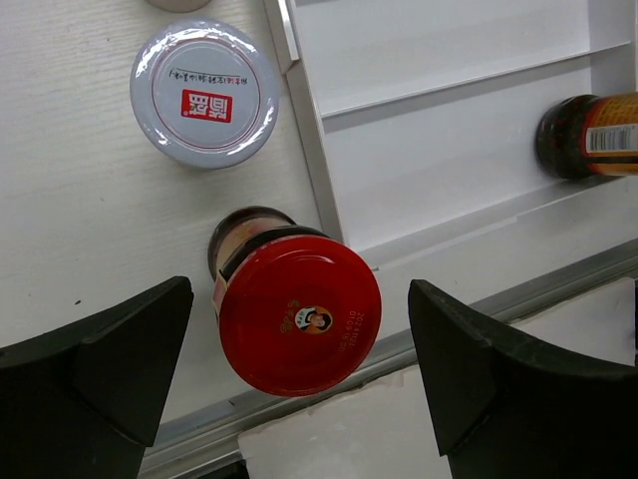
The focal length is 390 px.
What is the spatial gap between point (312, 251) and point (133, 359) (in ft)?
0.23

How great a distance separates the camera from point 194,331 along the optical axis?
0.28m

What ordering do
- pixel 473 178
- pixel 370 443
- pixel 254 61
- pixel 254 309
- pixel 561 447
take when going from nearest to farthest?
pixel 561 447, pixel 254 309, pixel 254 61, pixel 473 178, pixel 370 443

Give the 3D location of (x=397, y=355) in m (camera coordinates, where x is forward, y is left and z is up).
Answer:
(0.331, -0.073, -0.095)

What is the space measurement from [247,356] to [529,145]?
0.30 meters

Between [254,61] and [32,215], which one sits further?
[32,215]

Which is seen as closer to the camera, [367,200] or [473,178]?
[367,200]

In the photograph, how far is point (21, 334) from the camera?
9.64 inches

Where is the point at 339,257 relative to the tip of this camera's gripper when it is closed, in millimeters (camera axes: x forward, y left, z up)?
(2, -16, 11)

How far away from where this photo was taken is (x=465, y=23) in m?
0.29

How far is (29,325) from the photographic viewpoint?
0.24 meters

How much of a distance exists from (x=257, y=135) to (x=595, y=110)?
25.9cm

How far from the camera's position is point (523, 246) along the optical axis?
1.143 feet

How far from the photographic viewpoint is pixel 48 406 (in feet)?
0.23

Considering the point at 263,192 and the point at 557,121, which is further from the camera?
the point at 557,121

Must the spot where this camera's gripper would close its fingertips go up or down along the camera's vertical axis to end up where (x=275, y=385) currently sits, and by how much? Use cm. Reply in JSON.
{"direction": "down", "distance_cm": 3.9}

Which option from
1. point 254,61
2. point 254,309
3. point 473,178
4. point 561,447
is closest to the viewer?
point 561,447

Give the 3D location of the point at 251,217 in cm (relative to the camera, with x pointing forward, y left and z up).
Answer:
(24.4, 3.7, 1.6)

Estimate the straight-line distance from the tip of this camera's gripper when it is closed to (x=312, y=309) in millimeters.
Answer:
11

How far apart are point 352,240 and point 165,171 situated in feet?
0.45

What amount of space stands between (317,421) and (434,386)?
224mm

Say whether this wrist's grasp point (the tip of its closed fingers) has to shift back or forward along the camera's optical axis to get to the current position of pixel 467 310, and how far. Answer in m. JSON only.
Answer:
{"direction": "back", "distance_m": 0.042}

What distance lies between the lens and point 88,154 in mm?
237

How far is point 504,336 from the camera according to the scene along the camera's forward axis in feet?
0.29

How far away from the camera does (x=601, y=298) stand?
15.06 inches

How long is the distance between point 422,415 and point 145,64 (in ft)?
1.10

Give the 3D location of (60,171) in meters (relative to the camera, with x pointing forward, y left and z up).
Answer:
(0.234, 0.152, 0.044)
